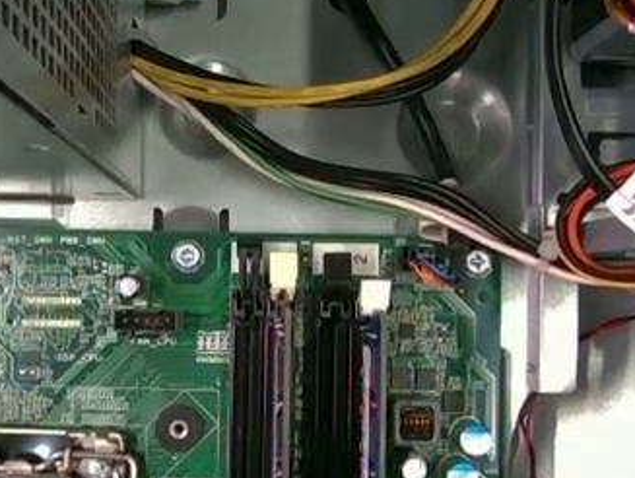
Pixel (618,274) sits 181 millimetres from the camera.
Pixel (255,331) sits 189 millimetres from the camera.
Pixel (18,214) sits 192 millimetres from the camera.
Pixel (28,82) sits 100 millimetres from the camera.
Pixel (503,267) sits 205 millimetres from the camera.
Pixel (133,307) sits 190 millimetres from the camera.
